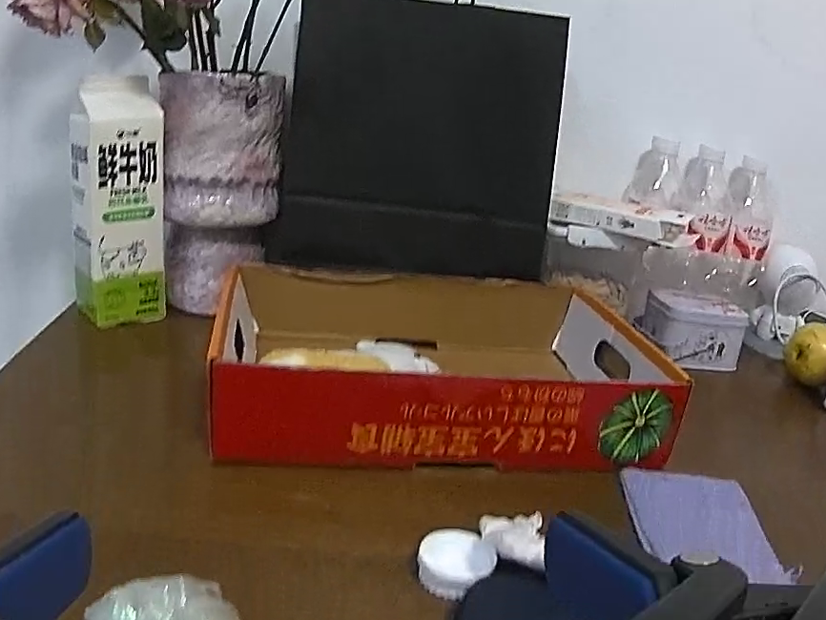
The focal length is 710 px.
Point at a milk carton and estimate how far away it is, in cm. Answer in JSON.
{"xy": [118, 121], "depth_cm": 58.8}
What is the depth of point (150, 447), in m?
0.455
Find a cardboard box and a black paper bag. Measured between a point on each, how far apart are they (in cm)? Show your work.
Cardboard box: pixel (563, 349), depth ≈ 64.6 cm
Black paper bag: pixel (425, 109), depth ≈ 61.9 cm
Gap across the image ≈ 25.6 cm
Depth gap = 64.6 − 61.9 = 2.7 cm
Distance = √(gap across the image² + depth gap²) = √(25.6² + 2.7²) = 25.7 cm
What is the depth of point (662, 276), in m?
0.714
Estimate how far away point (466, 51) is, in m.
0.597
